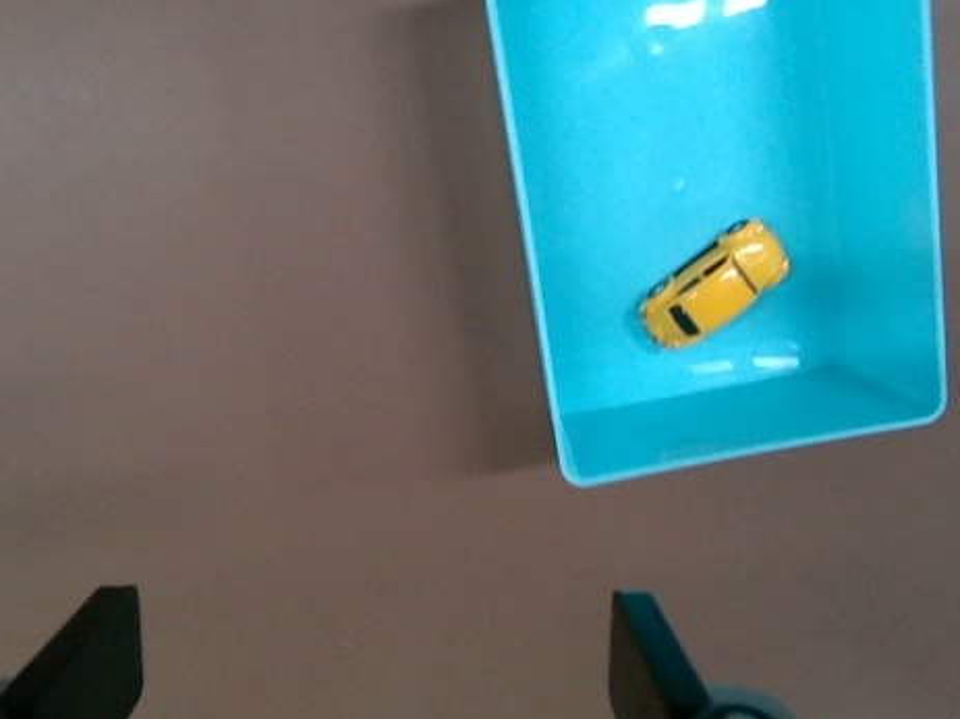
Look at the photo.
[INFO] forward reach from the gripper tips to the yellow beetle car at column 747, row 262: 38.1 cm.
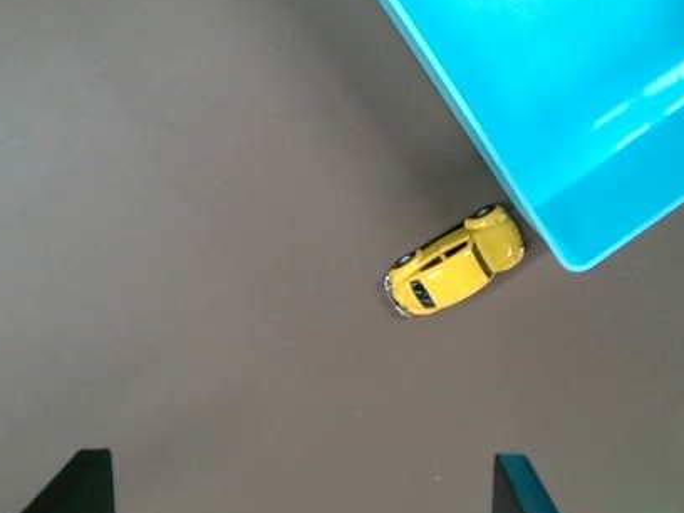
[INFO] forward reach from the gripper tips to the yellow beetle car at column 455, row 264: 30.7 cm.
